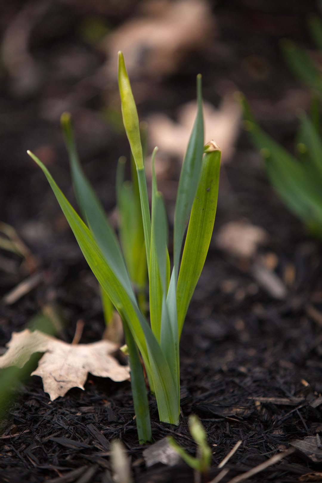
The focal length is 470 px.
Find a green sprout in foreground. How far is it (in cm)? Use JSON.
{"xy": [155, 255], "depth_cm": 23.4}
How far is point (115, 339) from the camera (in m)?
0.33
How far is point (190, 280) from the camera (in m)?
0.24
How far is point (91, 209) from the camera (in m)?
0.22
